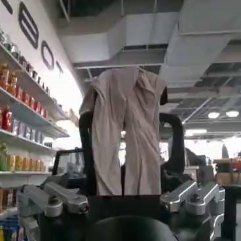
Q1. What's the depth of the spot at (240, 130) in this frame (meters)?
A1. ~1.40 m

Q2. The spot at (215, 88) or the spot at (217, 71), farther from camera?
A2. the spot at (215, 88)

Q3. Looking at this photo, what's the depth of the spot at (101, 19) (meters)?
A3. ~0.80 m

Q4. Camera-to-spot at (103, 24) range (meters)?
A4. ~0.79 m

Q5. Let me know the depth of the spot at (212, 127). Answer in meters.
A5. ~1.41 m

